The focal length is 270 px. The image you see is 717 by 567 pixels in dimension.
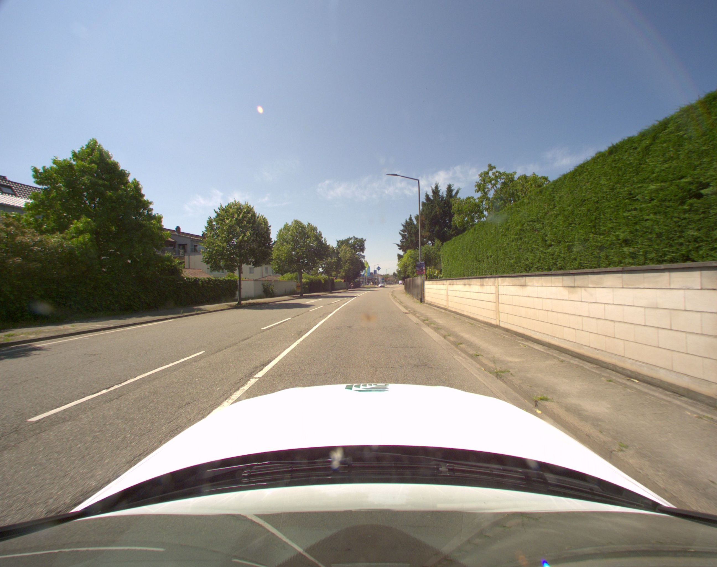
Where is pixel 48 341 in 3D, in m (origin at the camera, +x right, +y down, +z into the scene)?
(-9.00, 1.67, 7.67)

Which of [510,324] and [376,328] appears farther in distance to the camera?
[376,328]

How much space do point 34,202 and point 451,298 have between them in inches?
804

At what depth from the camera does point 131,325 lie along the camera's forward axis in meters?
10.4

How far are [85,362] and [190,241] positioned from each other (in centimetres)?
4343

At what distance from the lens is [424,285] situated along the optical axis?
18165mm

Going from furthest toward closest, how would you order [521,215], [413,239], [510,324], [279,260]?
[413,239] → [279,260] → [521,215] → [510,324]

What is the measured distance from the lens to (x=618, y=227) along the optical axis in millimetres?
4694

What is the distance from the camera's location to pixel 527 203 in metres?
7.35

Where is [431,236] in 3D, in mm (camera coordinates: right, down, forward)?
(8994, -5961, 35632)

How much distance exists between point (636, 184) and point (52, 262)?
1949 centimetres

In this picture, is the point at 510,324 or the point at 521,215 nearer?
the point at 510,324

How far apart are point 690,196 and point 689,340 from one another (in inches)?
81.7

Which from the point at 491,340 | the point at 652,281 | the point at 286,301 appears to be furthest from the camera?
the point at 286,301

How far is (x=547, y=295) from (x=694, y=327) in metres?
2.53

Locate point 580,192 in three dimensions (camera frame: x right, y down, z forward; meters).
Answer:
(4.45, -1.81, 5.52)

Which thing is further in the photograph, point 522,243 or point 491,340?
point 522,243

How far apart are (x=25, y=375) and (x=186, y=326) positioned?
525 centimetres

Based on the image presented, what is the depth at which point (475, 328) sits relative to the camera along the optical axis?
7.99m

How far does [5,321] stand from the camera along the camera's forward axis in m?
10.5

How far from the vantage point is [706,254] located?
348 cm

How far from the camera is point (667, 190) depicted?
12.7 feet

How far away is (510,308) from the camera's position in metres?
7.05
